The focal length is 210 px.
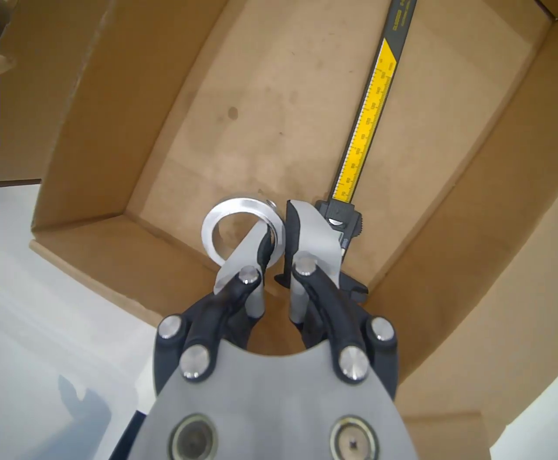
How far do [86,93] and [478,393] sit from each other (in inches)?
11.42

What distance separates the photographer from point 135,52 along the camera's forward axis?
96 mm

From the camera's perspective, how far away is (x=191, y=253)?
0.163 meters

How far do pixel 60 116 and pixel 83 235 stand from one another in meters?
0.068

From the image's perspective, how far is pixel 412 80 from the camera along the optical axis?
5.29 inches

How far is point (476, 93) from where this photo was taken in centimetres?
13.4

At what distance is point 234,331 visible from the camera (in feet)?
0.250

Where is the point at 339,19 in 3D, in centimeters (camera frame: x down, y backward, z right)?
(-13.1, -12.8, 4.0)

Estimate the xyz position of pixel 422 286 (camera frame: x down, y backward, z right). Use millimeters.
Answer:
(42, -130, 92)

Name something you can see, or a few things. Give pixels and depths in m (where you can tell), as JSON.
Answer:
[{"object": "metal ring", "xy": [239, 203]}, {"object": "yellow-scaled caliper", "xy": [368, 113], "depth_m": 0.134}]

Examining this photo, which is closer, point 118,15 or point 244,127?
point 118,15

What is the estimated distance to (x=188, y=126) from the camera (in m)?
0.144

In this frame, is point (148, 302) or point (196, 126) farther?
point (196, 126)

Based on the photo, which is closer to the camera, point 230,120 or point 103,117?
point 103,117

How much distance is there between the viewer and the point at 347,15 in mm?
127

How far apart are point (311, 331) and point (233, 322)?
3.0 cm

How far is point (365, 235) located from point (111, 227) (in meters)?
0.183

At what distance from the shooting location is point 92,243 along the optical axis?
0.119 meters
